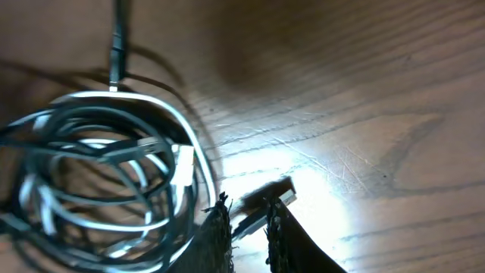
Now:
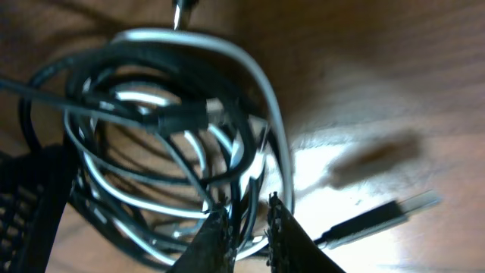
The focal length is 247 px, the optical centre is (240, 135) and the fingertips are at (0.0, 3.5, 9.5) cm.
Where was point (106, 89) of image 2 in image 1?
[65, 134]
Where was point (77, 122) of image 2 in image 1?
[41, 161]
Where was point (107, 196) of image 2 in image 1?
[60, 223]
